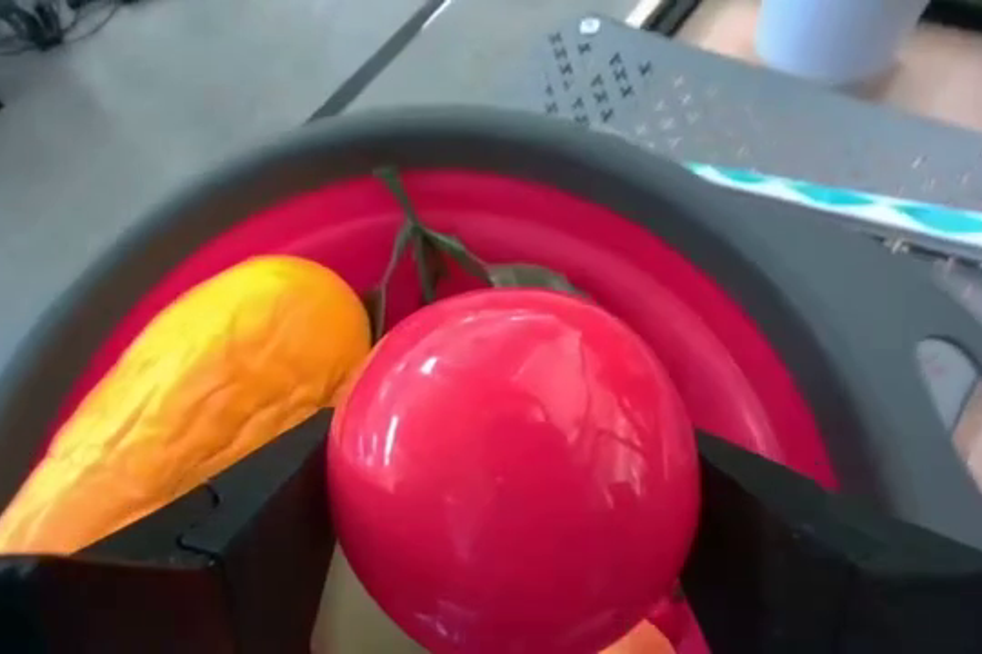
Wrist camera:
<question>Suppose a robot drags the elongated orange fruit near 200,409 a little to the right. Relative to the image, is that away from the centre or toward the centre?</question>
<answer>Toward the centre.</answer>
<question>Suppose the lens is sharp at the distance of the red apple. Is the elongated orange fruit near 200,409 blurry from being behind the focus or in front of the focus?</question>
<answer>Behind the focus.</answer>
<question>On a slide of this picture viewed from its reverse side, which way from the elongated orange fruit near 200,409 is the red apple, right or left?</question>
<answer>Left.</answer>
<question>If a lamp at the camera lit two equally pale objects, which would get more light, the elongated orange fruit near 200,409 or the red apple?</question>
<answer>The red apple.</answer>
